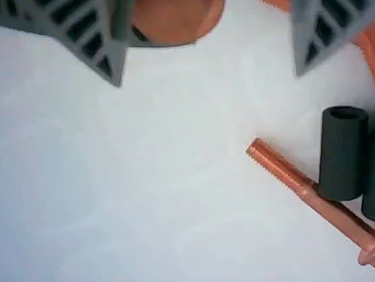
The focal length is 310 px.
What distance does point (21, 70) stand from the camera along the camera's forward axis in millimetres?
245

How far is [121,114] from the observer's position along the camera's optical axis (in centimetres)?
25.5

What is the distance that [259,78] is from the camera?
0.790 feet

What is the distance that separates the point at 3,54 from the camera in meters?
0.245

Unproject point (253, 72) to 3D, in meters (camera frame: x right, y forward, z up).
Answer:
(0.052, 0.240, 0.054)

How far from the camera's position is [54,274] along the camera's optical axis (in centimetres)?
21.2

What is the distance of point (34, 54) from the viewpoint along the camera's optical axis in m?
0.250

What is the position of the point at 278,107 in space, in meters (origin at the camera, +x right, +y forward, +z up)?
(0.072, 0.243, 0.027)

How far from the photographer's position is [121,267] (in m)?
0.223

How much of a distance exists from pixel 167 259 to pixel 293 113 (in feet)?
0.482

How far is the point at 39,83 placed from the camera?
24.6 cm

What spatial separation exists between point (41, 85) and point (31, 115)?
0.088ft

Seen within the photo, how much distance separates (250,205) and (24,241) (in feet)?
0.559

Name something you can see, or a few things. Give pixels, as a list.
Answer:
- black sleeve [343, 150]
- long bolt [317, 198]

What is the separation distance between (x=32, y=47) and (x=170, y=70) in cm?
11.7
